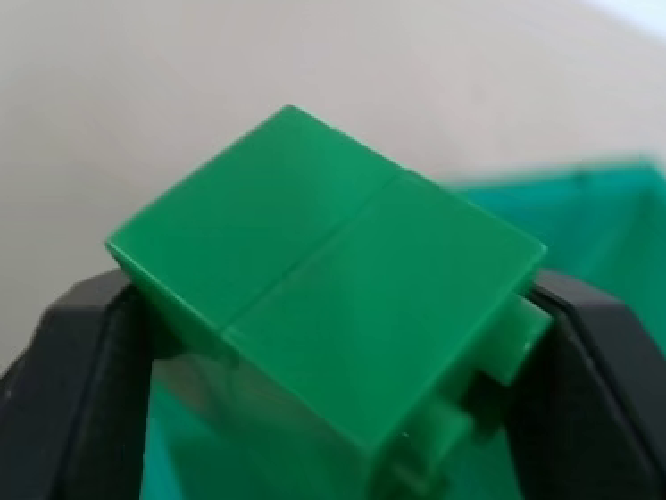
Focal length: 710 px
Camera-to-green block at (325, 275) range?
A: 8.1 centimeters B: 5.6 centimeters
A
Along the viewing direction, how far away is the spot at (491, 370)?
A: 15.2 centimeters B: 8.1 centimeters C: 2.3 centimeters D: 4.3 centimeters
B
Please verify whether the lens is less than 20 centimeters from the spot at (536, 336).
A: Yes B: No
A
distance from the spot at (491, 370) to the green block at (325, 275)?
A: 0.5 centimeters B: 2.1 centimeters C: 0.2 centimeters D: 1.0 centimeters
B
